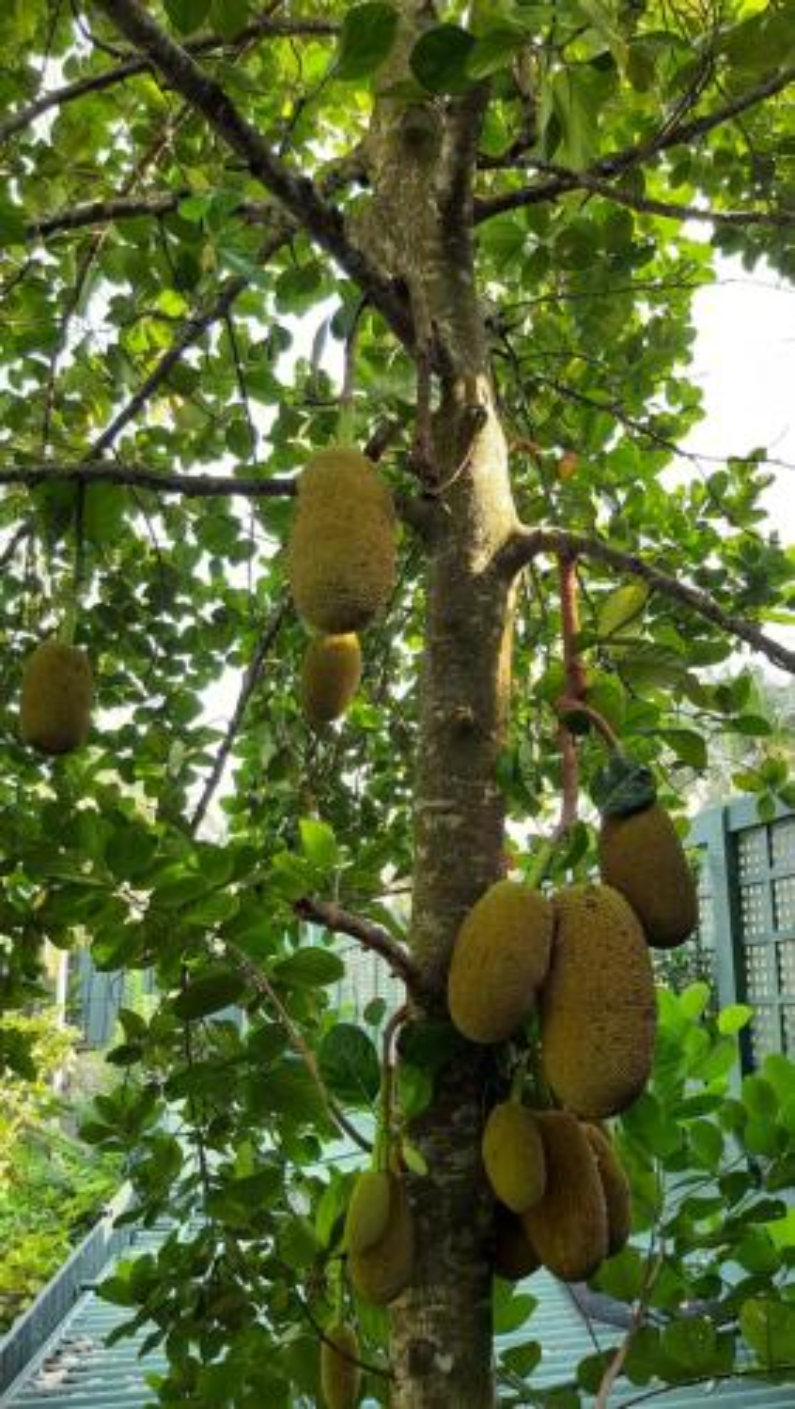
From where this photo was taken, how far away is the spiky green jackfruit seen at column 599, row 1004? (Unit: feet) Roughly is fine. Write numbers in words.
ten feet
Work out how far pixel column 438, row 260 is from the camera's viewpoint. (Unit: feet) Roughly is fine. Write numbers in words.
thirteen feet
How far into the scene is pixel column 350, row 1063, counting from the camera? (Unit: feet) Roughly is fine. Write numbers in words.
twelve feet
